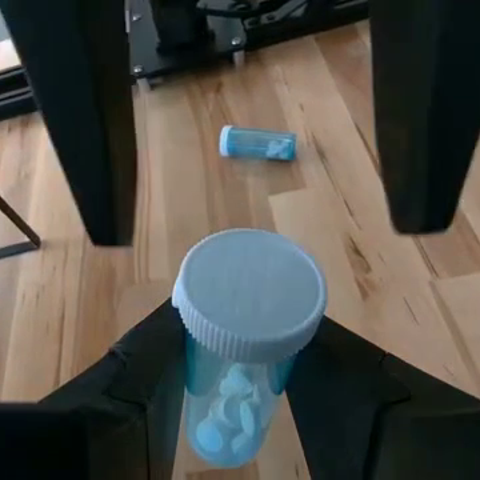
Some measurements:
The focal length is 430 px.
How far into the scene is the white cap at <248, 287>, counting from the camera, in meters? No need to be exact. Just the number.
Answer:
0.08
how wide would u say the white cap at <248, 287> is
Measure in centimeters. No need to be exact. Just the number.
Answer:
3
